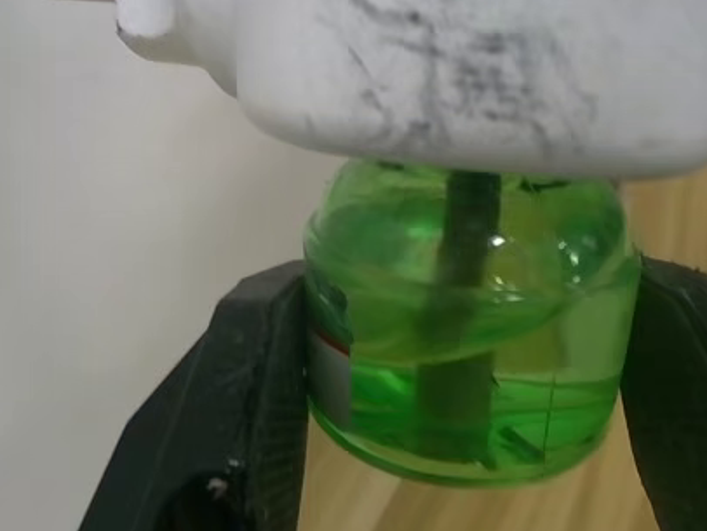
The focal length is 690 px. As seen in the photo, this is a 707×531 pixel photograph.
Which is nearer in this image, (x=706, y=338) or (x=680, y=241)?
(x=706, y=338)

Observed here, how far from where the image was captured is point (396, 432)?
0.080m

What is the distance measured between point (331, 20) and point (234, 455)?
3.9 centimetres

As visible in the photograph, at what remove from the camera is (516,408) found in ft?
0.253

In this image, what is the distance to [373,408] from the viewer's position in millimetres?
81

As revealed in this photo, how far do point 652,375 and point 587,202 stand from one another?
0.072ft

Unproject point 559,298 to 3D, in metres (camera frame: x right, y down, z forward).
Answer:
(0.022, 0.004, 0.074)

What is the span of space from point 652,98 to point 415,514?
207 mm

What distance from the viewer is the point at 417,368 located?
0.078 m

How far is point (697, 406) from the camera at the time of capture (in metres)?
0.068

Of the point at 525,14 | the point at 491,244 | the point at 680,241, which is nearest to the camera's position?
the point at 525,14

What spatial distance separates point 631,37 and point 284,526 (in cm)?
5.8

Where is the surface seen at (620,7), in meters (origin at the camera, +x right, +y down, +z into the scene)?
(0.021, -0.020, 0.052)

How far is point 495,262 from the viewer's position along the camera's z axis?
73 millimetres

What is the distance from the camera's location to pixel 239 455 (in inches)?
2.47

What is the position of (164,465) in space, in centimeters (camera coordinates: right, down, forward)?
(-1.7, 1.8, 6.4)

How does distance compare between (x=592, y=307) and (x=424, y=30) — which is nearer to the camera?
(x=424, y=30)

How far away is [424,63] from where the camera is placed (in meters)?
0.054

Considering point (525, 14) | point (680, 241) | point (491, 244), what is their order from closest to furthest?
point (525, 14), point (491, 244), point (680, 241)

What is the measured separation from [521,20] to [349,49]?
0.56 inches

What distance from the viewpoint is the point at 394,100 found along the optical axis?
0.056 meters

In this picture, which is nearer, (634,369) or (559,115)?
(559,115)

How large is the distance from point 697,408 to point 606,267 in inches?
0.68
